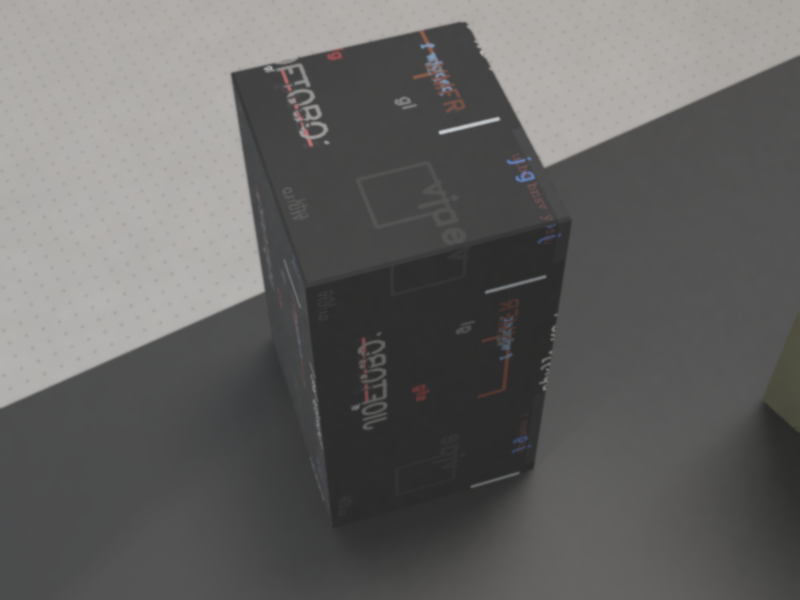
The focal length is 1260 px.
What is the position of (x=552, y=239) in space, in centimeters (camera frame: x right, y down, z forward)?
(3.7, -1.5, 30.8)

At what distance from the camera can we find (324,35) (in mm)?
1894

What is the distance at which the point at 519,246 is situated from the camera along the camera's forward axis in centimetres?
30.6

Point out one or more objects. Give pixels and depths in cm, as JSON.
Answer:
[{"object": "box", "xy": [403, 264], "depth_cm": 29.8}]

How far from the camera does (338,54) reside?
340 millimetres

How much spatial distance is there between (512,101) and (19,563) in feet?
4.896

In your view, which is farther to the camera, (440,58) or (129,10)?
(129,10)

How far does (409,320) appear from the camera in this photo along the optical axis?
31.6 centimetres

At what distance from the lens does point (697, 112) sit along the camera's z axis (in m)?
0.500

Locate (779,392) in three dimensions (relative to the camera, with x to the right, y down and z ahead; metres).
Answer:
(0.123, 0.030, 0.407)

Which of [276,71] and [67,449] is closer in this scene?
[276,71]

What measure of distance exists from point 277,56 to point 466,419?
156.7 cm

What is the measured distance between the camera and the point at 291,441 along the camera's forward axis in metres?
0.411

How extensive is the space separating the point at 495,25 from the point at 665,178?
1.473 m

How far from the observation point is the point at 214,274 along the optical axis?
1.620 m

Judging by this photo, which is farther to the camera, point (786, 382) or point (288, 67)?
point (786, 382)

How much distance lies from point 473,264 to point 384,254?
23 mm

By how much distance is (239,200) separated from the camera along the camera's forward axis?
66.77 inches
